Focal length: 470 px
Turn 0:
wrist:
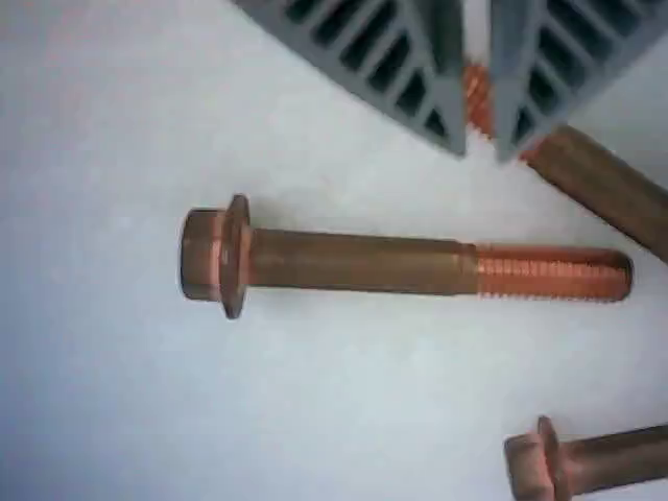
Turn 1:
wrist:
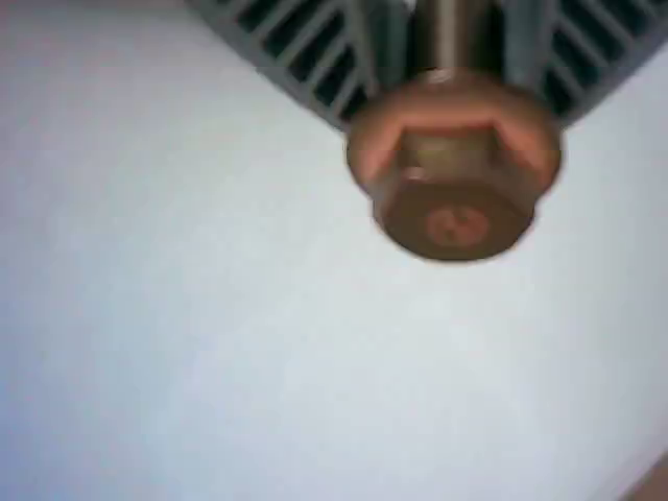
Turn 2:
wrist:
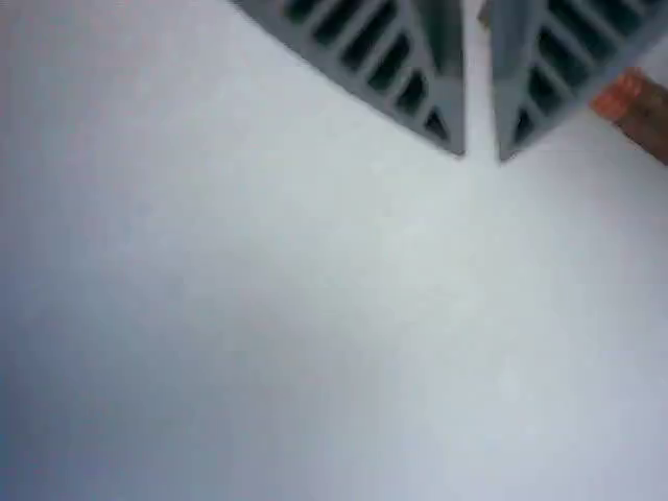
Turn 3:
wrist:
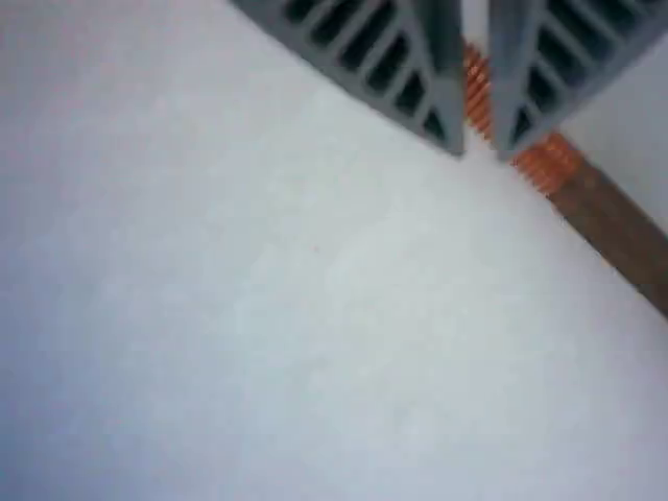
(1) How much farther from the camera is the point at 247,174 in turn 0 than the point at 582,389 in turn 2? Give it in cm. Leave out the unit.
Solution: 4.8
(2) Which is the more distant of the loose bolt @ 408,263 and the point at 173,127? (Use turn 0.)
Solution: point at 173,127
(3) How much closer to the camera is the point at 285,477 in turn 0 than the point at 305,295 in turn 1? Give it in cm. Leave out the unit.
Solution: 2.7
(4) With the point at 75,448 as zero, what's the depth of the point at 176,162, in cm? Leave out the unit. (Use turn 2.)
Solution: 3.5
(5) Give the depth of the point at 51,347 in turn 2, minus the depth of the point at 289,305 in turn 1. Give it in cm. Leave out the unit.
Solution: -3.2
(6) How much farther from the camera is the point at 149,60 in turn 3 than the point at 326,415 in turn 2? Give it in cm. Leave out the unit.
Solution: 4.1
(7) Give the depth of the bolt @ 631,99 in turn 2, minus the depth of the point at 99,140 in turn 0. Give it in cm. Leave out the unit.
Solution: -3.9
